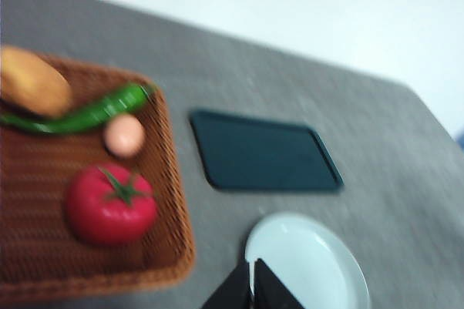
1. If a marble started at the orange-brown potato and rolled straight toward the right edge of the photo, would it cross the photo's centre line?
Yes.
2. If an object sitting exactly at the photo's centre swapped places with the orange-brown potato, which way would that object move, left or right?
Left.
